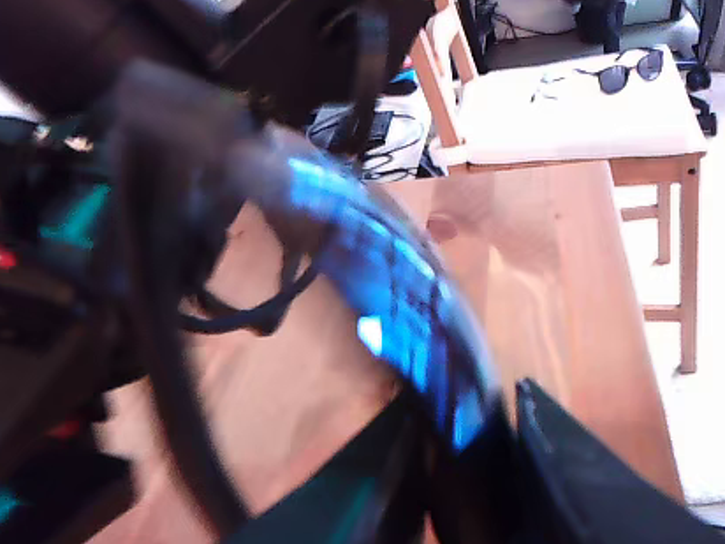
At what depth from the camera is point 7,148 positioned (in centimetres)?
18.6

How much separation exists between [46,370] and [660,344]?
4.786 ft

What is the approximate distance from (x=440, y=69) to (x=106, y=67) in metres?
1.068

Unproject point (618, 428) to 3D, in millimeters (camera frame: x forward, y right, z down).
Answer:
(358, 117, 72)

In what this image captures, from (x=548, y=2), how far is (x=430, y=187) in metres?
2.399

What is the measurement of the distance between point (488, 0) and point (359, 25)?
274.1 centimetres

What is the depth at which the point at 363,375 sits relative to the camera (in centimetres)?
43.0

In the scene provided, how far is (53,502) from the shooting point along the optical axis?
0.238m

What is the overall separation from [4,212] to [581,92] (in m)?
1.286

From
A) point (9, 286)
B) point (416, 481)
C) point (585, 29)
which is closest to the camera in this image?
point (416, 481)

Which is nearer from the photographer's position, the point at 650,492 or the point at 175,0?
the point at 650,492

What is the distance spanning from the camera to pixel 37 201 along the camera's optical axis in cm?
19.8

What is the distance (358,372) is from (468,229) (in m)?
0.153

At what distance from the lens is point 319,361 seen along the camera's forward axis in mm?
449

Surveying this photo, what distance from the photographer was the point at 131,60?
25.1 centimetres

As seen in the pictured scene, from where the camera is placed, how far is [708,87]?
2.572m

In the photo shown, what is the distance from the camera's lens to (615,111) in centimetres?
125.9

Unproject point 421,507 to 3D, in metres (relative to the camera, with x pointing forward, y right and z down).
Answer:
(0.119, 0.009, 0.035)

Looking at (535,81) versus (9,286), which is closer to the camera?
(9,286)

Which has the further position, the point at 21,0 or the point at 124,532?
the point at 124,532

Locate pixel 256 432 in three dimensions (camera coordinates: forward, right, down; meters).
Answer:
(0.410, -0.052, 0.080)

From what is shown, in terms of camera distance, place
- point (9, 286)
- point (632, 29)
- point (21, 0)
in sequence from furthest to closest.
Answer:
point (632, 29)
point (21, 0)
point (9, 286)

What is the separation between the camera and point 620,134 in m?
1.188
